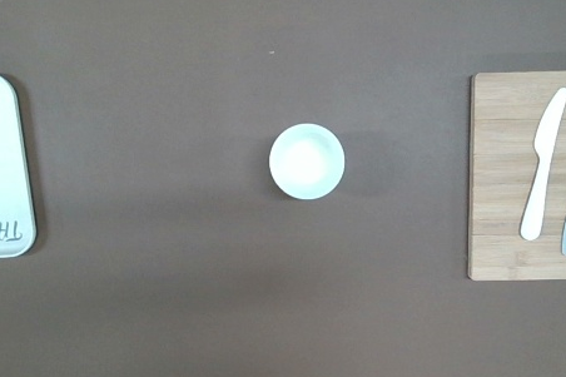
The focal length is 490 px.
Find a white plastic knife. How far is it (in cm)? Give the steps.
Location: (551, 119)
Edge pixels: (526, 239), (556, 92)
Size in the image = sqrt((556 - 526)^2 + (239 - 92)^2) = 150 px
Real size ≈ 16.8 cm
Distance = focal length * real size / size in the image = 490 * 16.8 / 150 = 54.9 cm
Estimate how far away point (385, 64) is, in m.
0.551
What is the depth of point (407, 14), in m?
0.542
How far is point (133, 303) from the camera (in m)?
0.599
